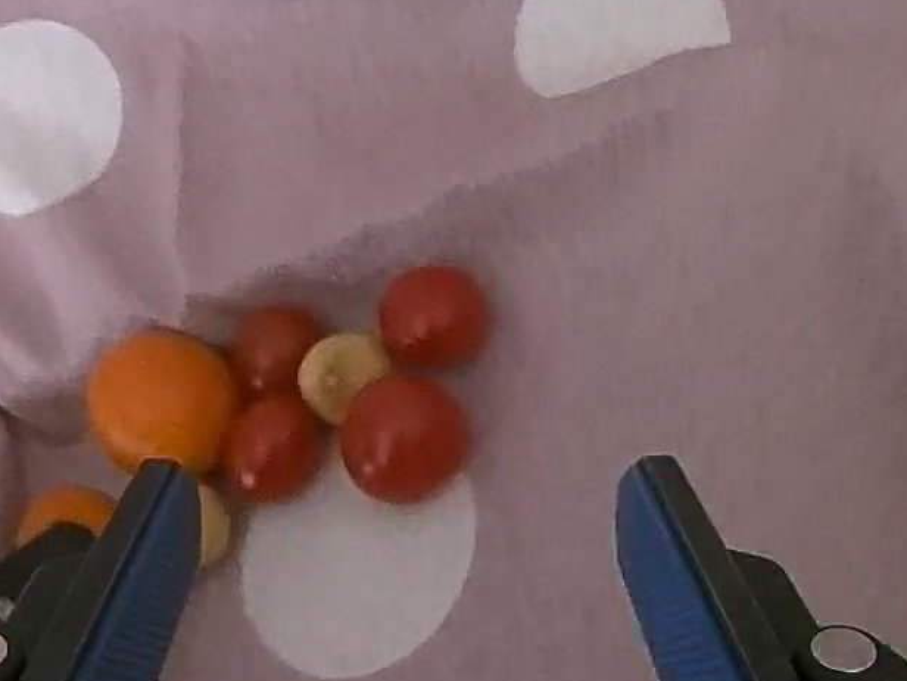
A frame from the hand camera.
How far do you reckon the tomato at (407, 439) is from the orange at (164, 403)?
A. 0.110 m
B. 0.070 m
B
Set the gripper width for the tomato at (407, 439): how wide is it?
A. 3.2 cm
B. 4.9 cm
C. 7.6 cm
A
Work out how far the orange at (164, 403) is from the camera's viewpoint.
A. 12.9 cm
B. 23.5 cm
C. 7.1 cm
B
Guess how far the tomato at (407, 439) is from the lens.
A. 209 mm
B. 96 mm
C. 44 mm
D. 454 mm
A
